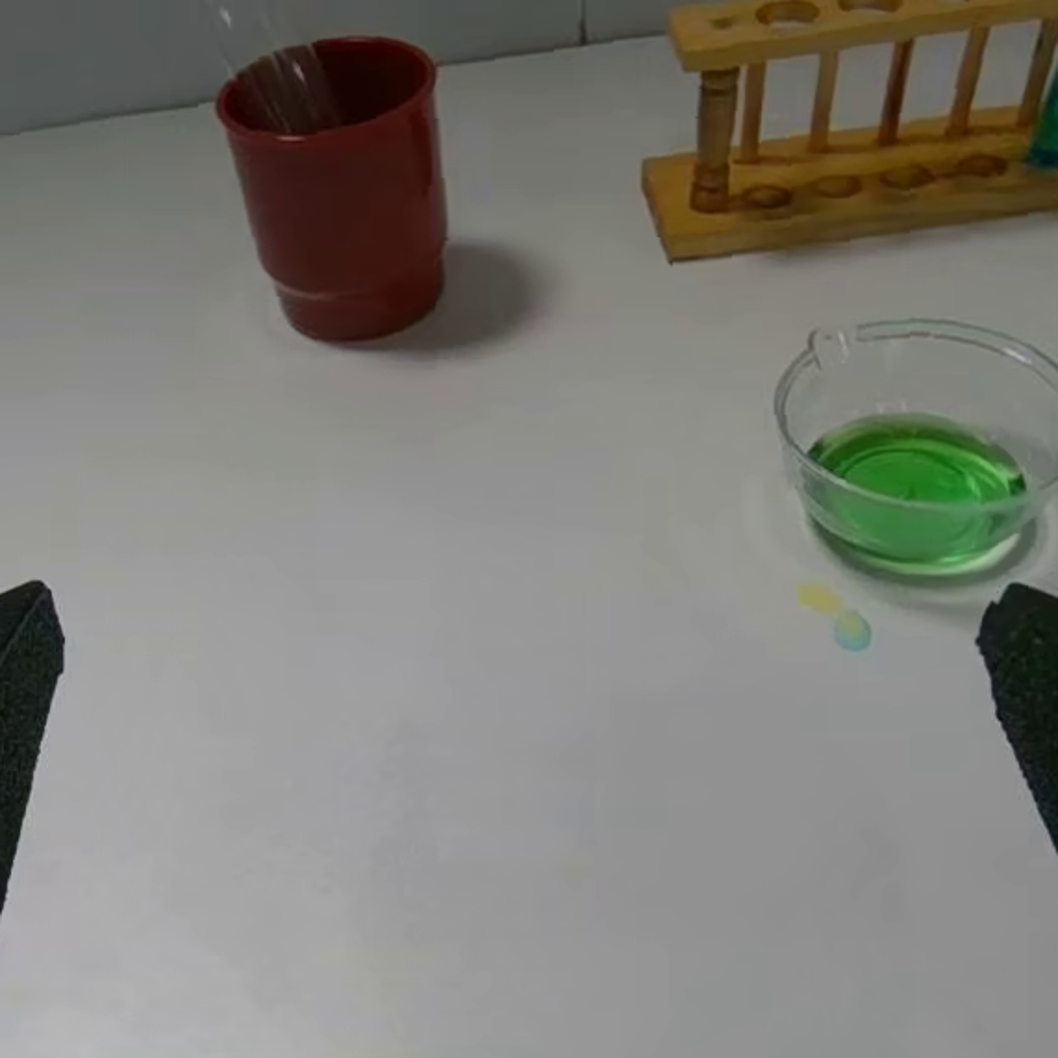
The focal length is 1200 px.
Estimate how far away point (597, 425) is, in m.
0.431
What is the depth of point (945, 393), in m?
0.387
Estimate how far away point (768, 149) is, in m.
0.515
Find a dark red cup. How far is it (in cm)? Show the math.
Location: (340, 188)
Edges: (248, 218), (438, 162)
Size in the image = √((438 - 248)² + (218 - 162)²) = 198 px
Physical size ≈ 7.3 cm
Distance = focal length × physical size / size in the image = 1200 × 7.3 / 198 = 44.2 cm
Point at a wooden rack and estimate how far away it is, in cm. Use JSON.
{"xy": [901, 173], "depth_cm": 49.4}
